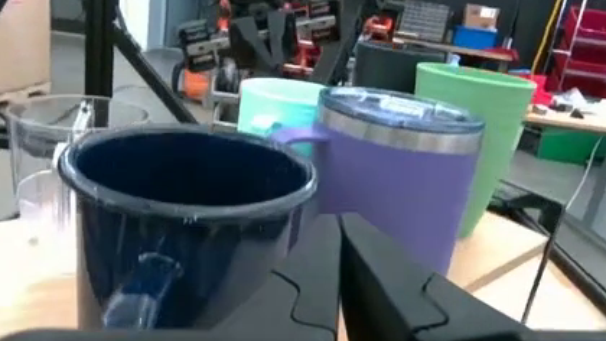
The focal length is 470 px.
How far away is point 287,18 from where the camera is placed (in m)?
0.502

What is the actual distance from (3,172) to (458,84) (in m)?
3.048

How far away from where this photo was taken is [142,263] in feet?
0.488

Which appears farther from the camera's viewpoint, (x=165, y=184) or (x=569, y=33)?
(x=569, y=33)

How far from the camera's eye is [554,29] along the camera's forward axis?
4.770m

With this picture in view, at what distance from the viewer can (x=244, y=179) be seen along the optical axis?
0.221 meters

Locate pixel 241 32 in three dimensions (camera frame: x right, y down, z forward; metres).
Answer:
(-0.065, -0.144, 0.481)

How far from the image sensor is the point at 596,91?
445.1cm

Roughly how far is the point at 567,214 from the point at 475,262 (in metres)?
3.343

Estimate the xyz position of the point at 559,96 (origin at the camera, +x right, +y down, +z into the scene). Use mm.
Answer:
(1548, -452, 2833)

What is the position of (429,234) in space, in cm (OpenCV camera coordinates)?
(6.8, 3.5, 25.6)

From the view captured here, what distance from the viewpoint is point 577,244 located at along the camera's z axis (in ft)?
9.511

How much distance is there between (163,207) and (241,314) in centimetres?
8.7

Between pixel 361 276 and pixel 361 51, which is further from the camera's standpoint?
pixel 361 51

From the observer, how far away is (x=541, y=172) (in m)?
4.197

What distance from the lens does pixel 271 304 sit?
0.210ft

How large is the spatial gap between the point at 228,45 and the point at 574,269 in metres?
0.533

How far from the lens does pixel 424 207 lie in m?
0.246

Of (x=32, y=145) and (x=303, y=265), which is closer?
(x=303, y=265)

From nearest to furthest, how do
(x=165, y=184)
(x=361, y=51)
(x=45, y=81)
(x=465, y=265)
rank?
1. (x=165, y=184)
2. (x=465, y=265)
3. (x=361, y=51)
4. (x=45, y=81)

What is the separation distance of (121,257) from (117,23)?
0.669 meters

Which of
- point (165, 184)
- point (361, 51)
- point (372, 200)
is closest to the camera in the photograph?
point (165, 184)

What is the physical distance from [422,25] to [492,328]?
489.5 cm
